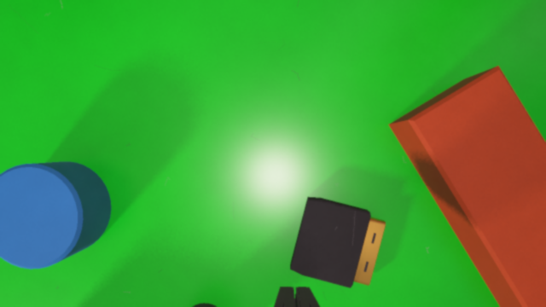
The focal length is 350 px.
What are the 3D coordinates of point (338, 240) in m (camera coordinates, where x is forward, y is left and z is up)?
(0.158, -0.029, -0.039)

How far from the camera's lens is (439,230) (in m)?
0.165

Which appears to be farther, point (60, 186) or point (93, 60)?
point (93, 60)

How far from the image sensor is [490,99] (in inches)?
5.28

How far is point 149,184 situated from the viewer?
17.1 cm

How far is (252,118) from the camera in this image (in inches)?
6.63

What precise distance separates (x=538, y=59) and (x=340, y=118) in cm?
9.4

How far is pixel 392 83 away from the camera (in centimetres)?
16.5

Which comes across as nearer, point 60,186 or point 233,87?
point 60,186

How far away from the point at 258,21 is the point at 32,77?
4.50 inches

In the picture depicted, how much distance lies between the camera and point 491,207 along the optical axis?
13.5 cm

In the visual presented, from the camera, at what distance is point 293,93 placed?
0.548ft

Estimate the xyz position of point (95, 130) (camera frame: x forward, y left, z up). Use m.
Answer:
(0.172, 0.087, 0.011)

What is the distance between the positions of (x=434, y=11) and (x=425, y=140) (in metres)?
0.069

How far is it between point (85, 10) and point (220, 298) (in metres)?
0.155

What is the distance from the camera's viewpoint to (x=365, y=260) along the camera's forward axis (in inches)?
6.29

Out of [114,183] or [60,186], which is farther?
[114,183]
